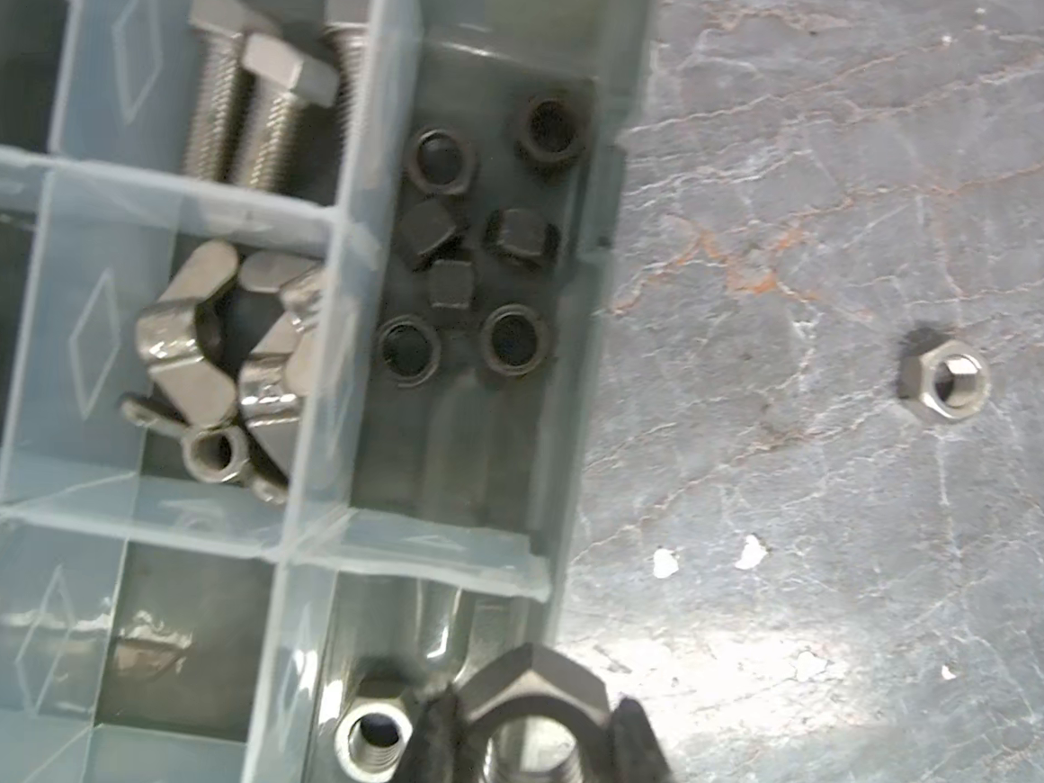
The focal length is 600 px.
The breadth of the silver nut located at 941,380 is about 2.9cm.
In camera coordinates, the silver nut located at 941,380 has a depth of 20.3cm.
